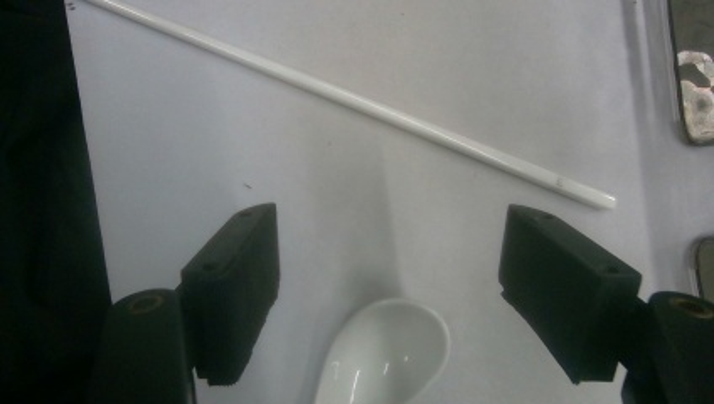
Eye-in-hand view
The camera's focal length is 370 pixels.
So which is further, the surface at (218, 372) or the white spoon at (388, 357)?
the white spoon at (388, 357)
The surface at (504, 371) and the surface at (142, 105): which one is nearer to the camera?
the surface at (142, 105)
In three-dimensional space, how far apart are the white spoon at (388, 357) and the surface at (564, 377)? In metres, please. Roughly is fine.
0.09 meters
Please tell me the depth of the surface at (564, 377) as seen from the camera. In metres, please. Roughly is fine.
0.17 meters
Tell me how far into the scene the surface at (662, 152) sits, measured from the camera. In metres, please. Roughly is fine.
0.18 meters
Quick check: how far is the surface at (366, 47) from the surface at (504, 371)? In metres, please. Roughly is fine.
0.16 meters
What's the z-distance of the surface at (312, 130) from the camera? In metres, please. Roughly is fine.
0.15 meters
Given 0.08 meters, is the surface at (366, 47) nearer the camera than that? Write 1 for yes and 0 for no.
0
